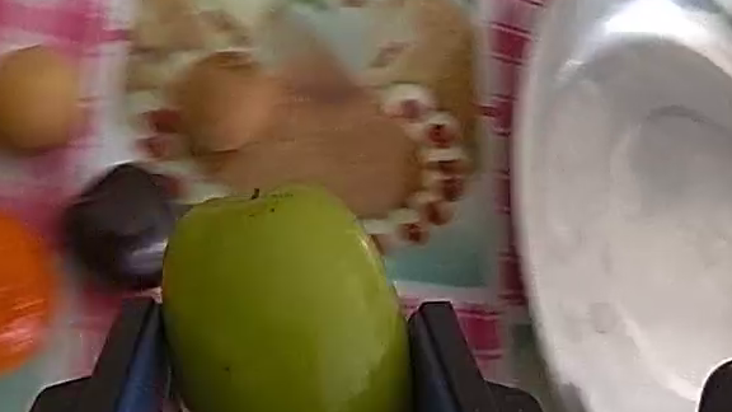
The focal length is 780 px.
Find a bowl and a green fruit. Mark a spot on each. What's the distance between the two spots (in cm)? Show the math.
Bowl: at (705, 207), depth ≈ 27.0 cm
Green fruit: at (281, 305), depth ≈ 10.0 cm
Gap across the image ≈ 16.7 cm
Depth gap = 27.0 - 10.0 = 17.0 cm
Total distance = √(gap across the image² + depth gap²) = √(16.7² + 17.0²) = 23.8 cm
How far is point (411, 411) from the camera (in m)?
0.106
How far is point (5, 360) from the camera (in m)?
0.152
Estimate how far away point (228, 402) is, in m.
0.100
